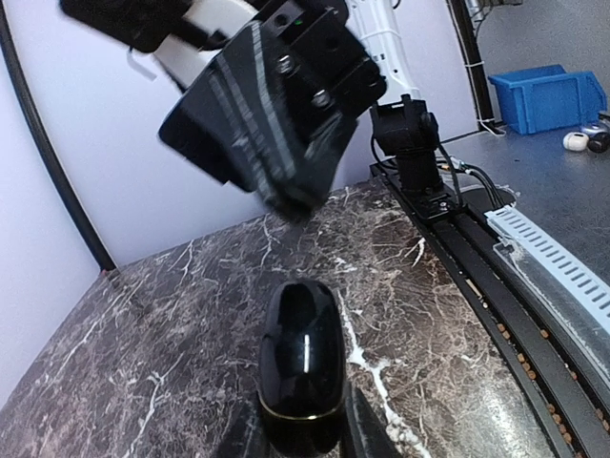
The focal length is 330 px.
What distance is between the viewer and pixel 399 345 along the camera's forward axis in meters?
0.260

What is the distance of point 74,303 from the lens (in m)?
0.645

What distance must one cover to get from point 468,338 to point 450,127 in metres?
0.556

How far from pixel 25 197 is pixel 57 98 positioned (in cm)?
25.3

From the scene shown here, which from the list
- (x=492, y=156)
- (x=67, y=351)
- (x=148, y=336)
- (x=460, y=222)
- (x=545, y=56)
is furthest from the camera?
(x=545, y=56)

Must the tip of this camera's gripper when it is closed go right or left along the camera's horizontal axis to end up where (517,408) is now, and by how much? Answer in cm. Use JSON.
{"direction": "right", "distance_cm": 14.6}

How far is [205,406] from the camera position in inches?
10.59

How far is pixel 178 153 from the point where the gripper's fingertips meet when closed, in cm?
12.1

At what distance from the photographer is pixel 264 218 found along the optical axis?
2.103 ft

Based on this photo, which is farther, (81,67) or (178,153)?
(81,67)

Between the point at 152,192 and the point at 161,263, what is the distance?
192 millimetres

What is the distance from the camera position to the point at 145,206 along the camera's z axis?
736 millimetres

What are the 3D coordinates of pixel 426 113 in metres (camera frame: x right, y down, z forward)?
(0.172, -0.156, 0.394)

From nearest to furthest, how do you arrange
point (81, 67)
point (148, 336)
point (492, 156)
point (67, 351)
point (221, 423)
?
point (221, 423) → point (148, 336) → point (67, 351) → point (492, 156) → point (81, 67)

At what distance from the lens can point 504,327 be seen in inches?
9.07

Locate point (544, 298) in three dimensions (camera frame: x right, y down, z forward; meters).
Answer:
(0.214, 0.058, 0.222)

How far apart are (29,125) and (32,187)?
6.80 inches

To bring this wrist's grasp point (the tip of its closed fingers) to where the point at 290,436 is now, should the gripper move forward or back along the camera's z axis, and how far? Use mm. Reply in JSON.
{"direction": "back", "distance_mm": 24}

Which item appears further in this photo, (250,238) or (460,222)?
(250,238)

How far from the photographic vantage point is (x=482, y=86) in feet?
1.929

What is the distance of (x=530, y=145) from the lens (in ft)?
1.602

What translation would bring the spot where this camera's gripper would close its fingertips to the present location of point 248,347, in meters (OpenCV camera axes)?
(-0.054, 0.069, 0.234)

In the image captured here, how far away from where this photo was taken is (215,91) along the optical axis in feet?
0.361

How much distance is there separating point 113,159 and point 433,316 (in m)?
0.736

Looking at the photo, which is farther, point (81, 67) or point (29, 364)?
point (81, 67)

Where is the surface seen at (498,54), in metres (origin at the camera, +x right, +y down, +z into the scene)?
(0.565, -0.493, 0.709)

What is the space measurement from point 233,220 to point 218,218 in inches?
1.44
